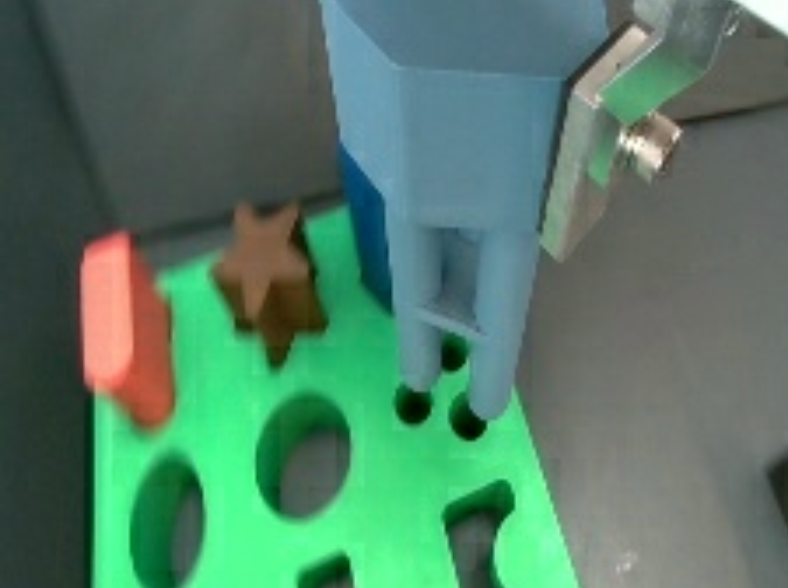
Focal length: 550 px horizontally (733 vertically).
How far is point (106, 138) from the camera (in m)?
0.391
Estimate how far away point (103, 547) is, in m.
0.278
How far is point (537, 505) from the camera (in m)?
0.285
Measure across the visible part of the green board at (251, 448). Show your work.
Real span ~ 23.8 cm
Opposite edges: (96, 448), (530, 448)
Span in pixels = 530 - 96 = 434 px
